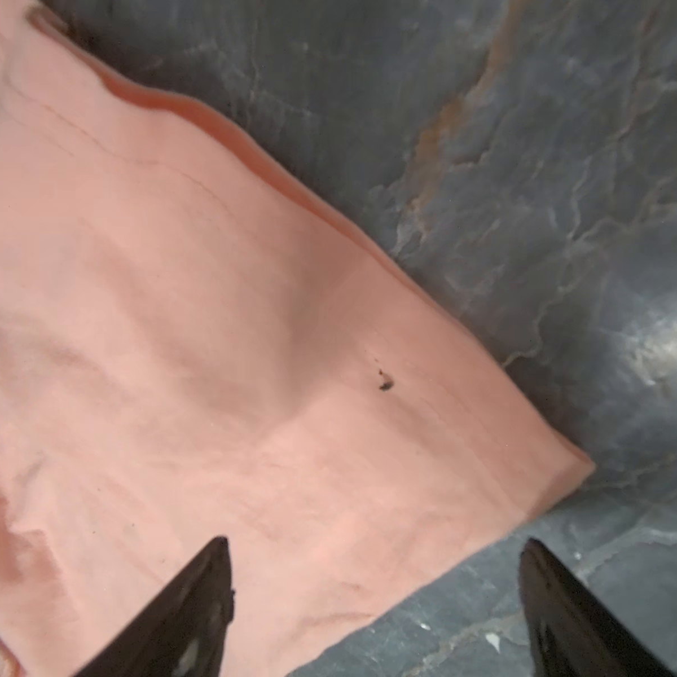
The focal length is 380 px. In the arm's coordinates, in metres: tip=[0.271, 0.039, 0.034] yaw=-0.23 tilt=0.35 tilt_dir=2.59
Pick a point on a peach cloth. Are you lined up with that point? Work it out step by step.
Peach cloth: at (139, 330)
Going straight down, the gripper lands at: (399, 491)
Gap right in the image ~ -0.086 m
Gap up in the image ~ 0.041 m
Image right, in the arm's axes = (cos(yaw), sin(yaw)) = (cos(-0.23), sin(-0.23)) = (0.974, -0.228)
Image up, in the arm's axes = (-sin(yaw), cos(yaw)) = (0.228, 0.974)
Move = gap right * image right + gap up * image up = -0.086 * (0.974, -0.228) + 0.041 * (0.228, 0.974) = (-0.074, 0.060) m
Target = tip + move = (0.271, 0.039) + (-0.074, 0.060) = (0.197, 0.099) m
Distance to move = sqrt((-0.074)**2 + 0.060**2) = 0.095 m
Lined up (within 0.02 m)? 0.095 >= 0.02, so no
